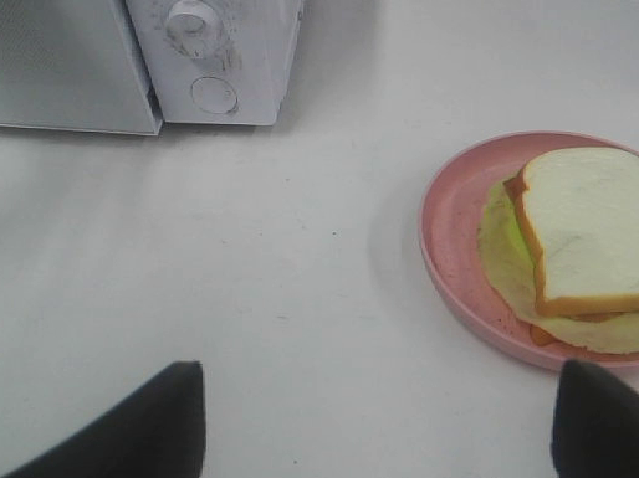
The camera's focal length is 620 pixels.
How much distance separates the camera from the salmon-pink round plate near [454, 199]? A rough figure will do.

47 cm

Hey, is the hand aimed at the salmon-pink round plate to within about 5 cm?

No

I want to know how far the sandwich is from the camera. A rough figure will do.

39 cm

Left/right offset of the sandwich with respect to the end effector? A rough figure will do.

Right: 14 cm

